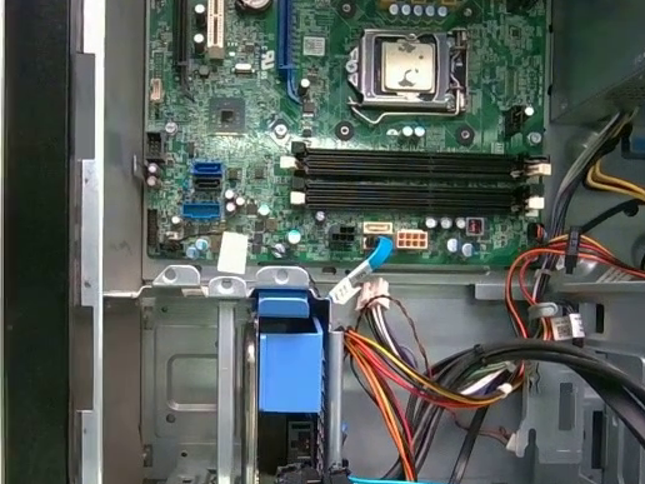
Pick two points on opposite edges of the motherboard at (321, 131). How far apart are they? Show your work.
True span ≈ 25.2 cm
Opposite edges: (145, 131), (544, 131)
Span in pixels = 544 − 145 = 399 px
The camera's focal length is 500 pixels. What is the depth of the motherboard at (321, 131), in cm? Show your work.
Distance = focal length × true span / span in pixels = 500 × 25.2 / 399 = 31.6 cm
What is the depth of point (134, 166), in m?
0.285
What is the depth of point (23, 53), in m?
0.146
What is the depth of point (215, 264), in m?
0.309
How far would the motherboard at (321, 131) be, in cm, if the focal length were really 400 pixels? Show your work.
Distance = focal length × true span / span in pixels = 400 × 25.2 / 399 = 25.3 cm
